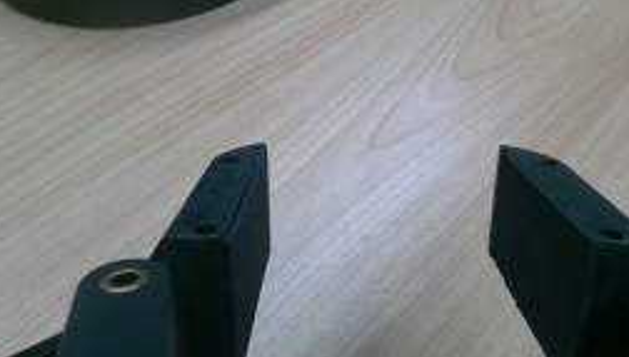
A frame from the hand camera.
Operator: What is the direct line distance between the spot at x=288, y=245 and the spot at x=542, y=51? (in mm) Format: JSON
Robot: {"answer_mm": 124}
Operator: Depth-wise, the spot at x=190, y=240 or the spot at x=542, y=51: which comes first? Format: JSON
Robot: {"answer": "spot at x=190, y=240"}
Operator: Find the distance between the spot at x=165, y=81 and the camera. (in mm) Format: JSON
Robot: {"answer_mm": 194}
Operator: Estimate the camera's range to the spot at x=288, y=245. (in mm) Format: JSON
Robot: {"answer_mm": 153}
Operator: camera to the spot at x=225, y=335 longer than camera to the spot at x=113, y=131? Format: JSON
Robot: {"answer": false}
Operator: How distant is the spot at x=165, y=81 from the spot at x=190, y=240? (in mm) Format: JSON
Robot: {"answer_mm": 134}
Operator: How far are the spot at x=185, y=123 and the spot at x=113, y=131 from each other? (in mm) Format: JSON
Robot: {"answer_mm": 24}
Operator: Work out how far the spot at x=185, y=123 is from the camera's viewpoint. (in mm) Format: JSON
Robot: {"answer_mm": 182}
